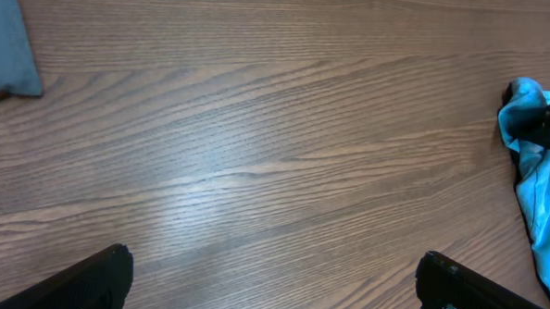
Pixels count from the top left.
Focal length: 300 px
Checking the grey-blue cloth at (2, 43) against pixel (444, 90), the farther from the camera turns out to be pixel (444, 90).
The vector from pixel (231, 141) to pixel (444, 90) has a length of 364 mm.
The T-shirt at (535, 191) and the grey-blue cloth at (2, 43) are 703 mm apart.
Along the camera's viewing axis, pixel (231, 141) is 335 mm out.
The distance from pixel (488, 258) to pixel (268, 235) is 352 mm.
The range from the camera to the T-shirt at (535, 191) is 482 mm.
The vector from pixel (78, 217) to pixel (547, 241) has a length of 655 mm.
